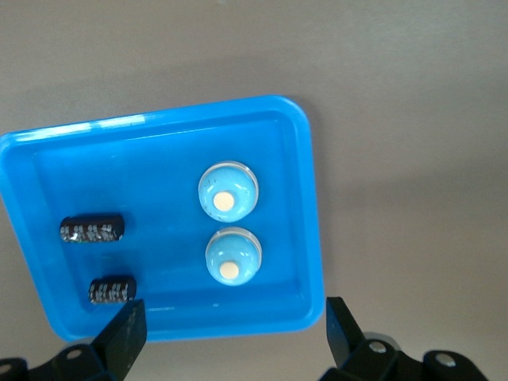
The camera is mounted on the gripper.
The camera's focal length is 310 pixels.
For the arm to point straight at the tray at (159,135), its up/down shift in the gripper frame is 10.0 cm up.
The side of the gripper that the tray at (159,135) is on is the left.
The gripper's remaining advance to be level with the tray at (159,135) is 17.7 cm.
